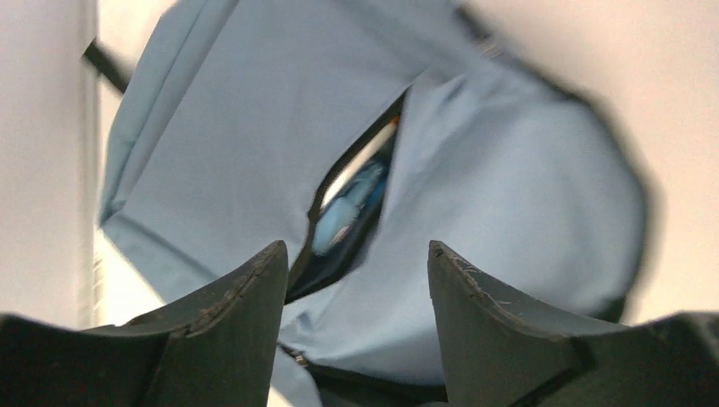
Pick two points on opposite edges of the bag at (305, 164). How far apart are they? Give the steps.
Real size ≈ 41.8 cm
Endpoints: (113, 124), (643, 237)
Apparent size = √((643 - 113)² + (237 - 124)²) = 542 px
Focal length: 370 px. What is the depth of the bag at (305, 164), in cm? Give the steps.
Distance from the camera = focal length · real size / apparent size = 370 · 41.8 / 542 = 28.5 cm
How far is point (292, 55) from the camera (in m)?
0.248
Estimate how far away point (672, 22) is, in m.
0.293
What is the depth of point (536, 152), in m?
0.241
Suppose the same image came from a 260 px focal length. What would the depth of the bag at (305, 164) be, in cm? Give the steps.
Distance from the camera = focal length · real size / apparent size = 260 · 41.8 / 542 = 20.1 cm
